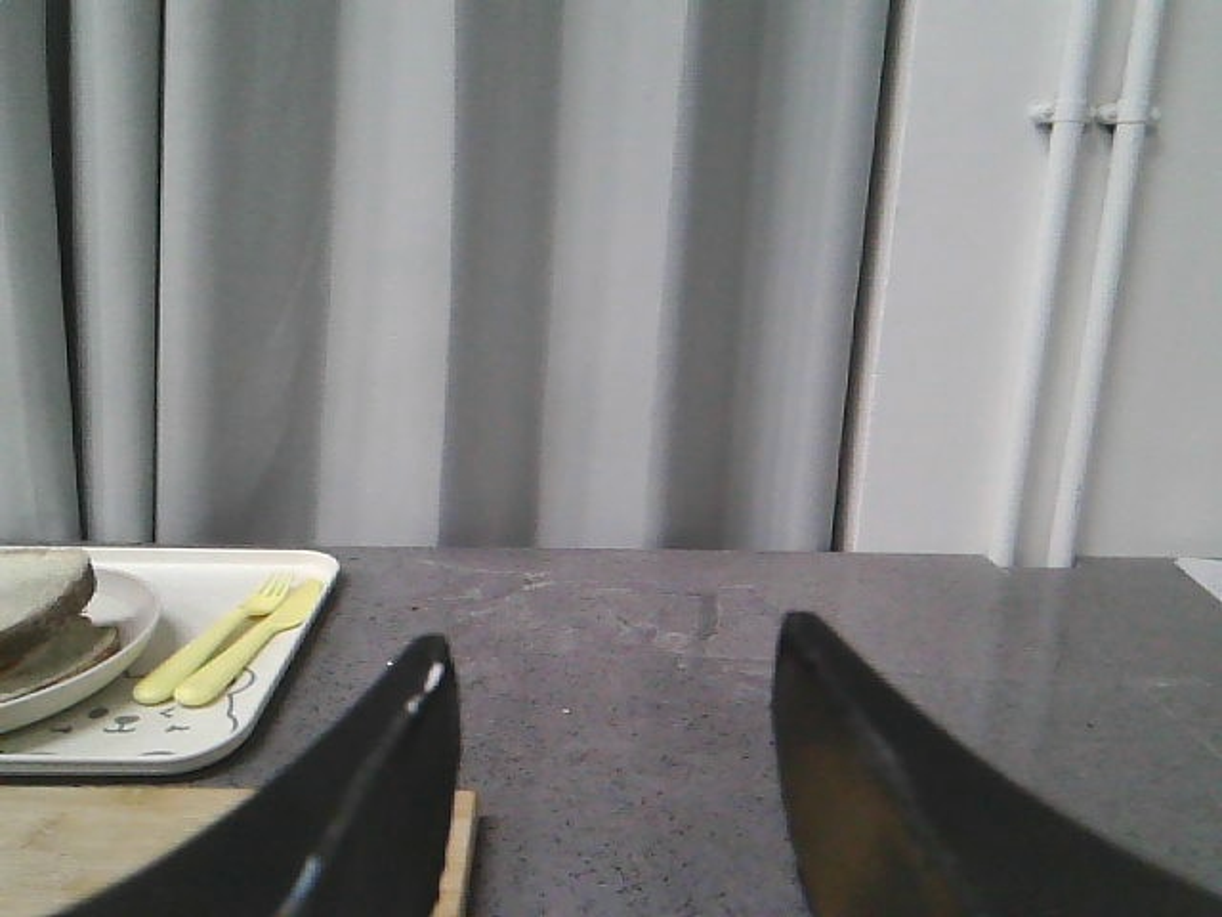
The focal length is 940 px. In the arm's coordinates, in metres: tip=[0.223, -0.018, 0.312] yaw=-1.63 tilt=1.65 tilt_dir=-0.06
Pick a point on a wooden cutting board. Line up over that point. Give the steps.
Wooden cutting board: pixel (62, 854)
Spot straight below the gripper: below the image
Offset right in the image: about -0.220 m
Offset up in the image: about 0.208 m
Image right, in the arm's axes = (cos(yaw), sin(yaw)) = (cos(-1.63), sin(-1.63)) = (-0.059, -0.998)
Image up, in the arm's axes = (-sin(yaw), cos(yaw)) = (0.998, -0.059)
Move = offset right * image right + offset up * image up = -0.220 * (-0.059, -0.998) + 0.208 * (0.998, -0.059) = (0.221, 0.207) m
Target = tip + move = (0.223, -0.018) + (0.221, 0.207) = (0.444, 0.189) m
Distance to move = sqrt(0.221^2 + 0.207^2) = 0.303 m
Lined up before moving (within 0.02 m)? 0.303 >= 0.02, so no
